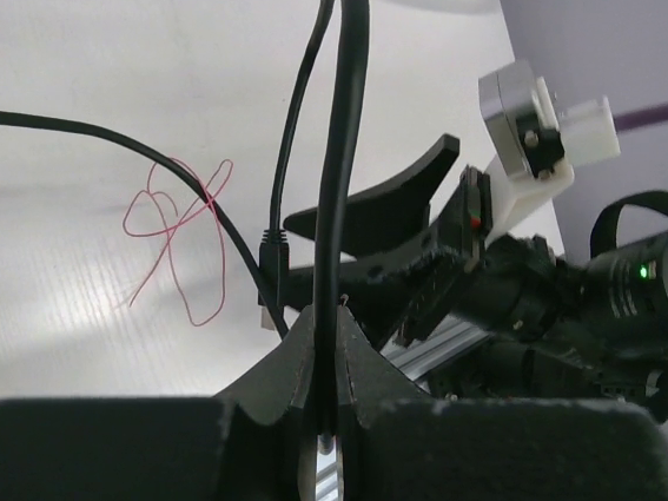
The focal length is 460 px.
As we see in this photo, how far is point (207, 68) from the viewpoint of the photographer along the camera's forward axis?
407 mm

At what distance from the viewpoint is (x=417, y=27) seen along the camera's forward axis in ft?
1.88

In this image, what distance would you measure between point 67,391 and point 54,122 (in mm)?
192

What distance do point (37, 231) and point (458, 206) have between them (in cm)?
28.1

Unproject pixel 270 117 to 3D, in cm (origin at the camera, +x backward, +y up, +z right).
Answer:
(-43.7, 12.5, -6.0)

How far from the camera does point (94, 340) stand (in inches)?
12.88

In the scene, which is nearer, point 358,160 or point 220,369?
point 220,369

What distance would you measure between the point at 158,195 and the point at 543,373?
1.312ft

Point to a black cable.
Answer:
(346, 150)

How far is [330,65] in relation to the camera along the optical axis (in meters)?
0.49

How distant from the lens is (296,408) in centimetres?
7.1

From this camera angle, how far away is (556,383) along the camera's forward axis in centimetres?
44.8

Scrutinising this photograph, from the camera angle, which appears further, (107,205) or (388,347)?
(388,347)

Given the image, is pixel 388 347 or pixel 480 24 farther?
pixel 480 24

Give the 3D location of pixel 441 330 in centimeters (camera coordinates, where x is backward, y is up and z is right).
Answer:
(-53.4, -9.3, 12.4)

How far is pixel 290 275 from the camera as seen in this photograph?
25.1 centimetres

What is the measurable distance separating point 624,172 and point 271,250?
0.64 metres

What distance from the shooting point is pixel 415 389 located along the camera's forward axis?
8.2 cm
